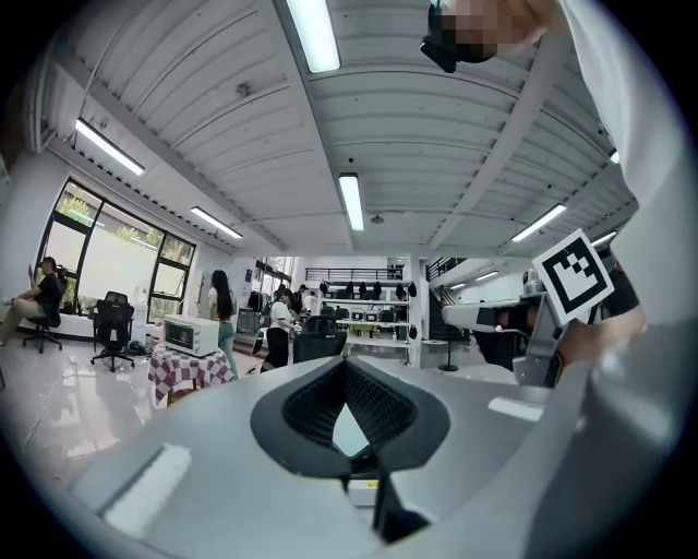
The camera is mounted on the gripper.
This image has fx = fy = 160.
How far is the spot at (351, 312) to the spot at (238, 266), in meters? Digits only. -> 3.99
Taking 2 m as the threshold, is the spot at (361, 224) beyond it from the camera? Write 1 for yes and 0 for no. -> 1
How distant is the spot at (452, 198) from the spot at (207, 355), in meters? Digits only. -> 3.57
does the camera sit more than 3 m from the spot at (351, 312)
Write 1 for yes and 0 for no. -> 1
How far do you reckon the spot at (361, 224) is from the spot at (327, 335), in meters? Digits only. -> 1.89
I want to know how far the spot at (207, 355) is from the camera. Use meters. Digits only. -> 1.04
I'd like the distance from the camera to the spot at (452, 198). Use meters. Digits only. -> 2.20
